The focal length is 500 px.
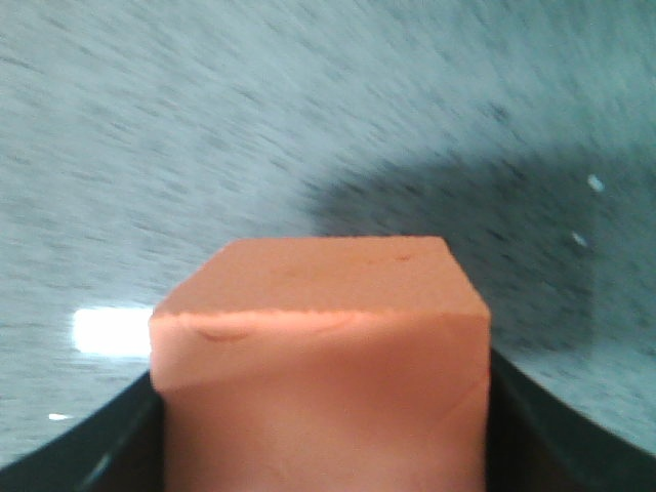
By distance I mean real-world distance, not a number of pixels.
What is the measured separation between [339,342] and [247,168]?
114 millimetres

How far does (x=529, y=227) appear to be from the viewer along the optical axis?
6.78 inches

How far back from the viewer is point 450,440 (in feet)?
0.24

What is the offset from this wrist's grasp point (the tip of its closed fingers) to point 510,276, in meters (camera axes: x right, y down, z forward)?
(0.061, -0.017, 0.058)

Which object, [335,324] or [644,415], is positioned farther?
[644,415]

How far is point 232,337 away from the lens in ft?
0.26

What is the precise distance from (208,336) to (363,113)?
0.378 ft

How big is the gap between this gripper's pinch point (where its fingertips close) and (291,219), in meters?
0.08

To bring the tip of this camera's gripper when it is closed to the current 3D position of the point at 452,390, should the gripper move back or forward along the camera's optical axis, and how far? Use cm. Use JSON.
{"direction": "back", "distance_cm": 3.3}

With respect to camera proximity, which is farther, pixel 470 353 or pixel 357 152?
pixel 357 152

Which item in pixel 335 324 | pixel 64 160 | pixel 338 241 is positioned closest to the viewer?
pixel 335 324

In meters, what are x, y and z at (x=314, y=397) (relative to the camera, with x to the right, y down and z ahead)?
(-0.002, 0.026, 0.080)

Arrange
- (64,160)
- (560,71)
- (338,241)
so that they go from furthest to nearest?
(64,160) → (560,71) → (338,241)

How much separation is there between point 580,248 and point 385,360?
121 millimetres

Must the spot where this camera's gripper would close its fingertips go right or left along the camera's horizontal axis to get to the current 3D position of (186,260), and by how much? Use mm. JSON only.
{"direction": "left", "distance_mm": 54}

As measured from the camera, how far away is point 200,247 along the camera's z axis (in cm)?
18.6

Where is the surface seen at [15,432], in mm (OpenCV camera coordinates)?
(-122, 78, 201)

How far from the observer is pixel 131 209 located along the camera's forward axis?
18.7cm

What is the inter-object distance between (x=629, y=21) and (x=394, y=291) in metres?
0.14

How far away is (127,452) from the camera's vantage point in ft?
0.22

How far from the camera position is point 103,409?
0.08 meters

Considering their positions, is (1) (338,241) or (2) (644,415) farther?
(2) (644,415)

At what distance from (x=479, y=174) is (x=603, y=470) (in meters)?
0.12

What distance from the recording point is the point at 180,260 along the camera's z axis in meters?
0.19

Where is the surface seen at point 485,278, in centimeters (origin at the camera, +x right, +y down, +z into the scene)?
(5.6, 1.5, 17.5)

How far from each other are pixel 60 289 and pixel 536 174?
177mm

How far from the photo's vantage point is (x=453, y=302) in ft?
0.27
